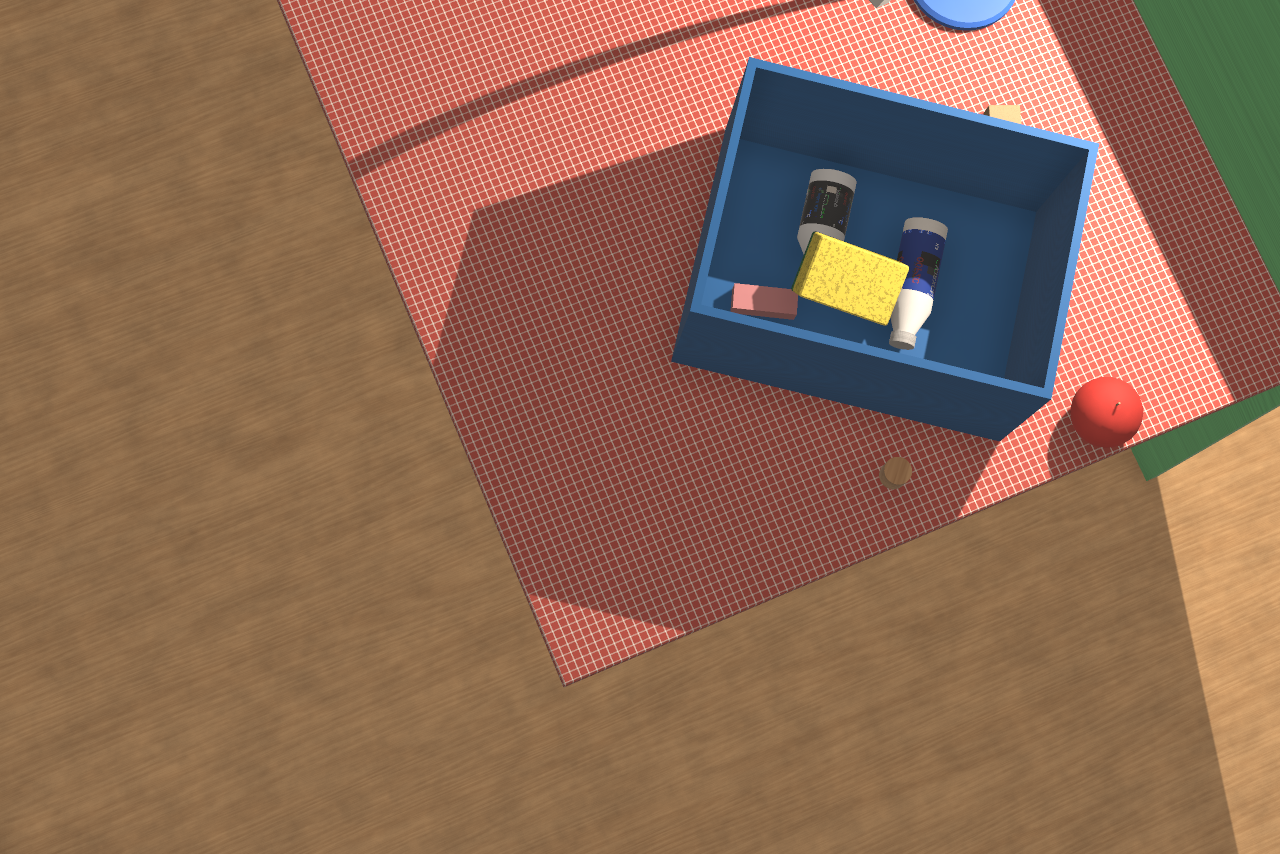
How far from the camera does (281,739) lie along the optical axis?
298.4 centimetres

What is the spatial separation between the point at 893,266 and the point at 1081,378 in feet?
0.90

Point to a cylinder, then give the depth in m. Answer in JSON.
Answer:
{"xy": [895, 473], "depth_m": 2.315}

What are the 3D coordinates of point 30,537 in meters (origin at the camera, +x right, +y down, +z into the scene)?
(-0.919, 0.167, 3.019)

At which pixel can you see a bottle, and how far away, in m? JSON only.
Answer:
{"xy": [826, 205], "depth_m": 2.350}

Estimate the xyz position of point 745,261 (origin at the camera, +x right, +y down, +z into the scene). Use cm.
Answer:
(12.6, -19.7, 238.5)

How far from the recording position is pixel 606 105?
2417mm

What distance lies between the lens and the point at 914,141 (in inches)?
90.72

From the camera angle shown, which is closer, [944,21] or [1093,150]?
[1093,150]

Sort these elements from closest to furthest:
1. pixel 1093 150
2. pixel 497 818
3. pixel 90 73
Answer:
pixel 1093 150 < pixel 497 818 < pixel 90 73

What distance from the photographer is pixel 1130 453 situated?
10.436 feet

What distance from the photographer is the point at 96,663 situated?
9.798 feet

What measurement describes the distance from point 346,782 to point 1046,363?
4.376 ft

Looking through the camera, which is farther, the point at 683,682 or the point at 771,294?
the point at 683,682

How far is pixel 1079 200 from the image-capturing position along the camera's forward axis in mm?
2202

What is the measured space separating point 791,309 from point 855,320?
84 millimetres

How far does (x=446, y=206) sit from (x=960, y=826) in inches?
51.32

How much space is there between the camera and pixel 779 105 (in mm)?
2293

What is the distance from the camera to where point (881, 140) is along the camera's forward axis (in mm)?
2323
